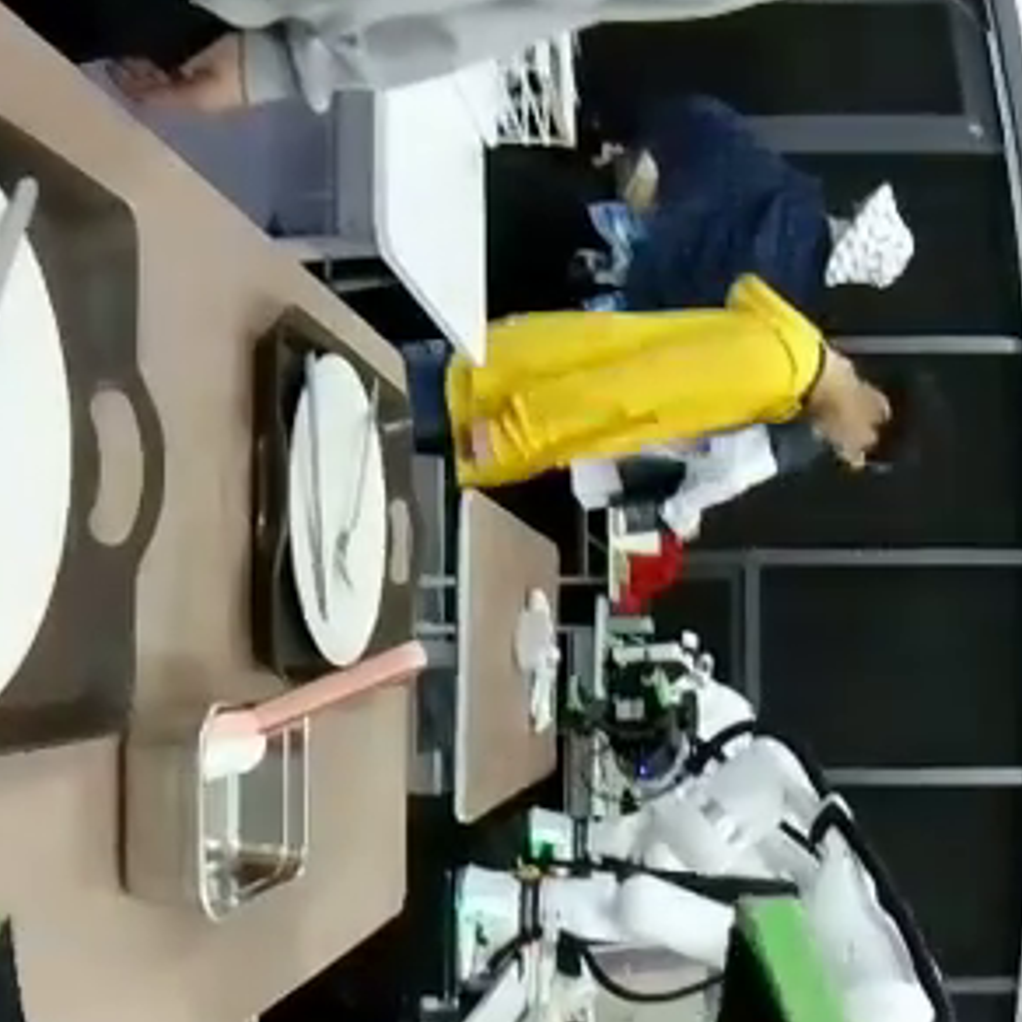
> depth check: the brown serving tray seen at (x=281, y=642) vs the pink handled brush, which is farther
the brown serving tray
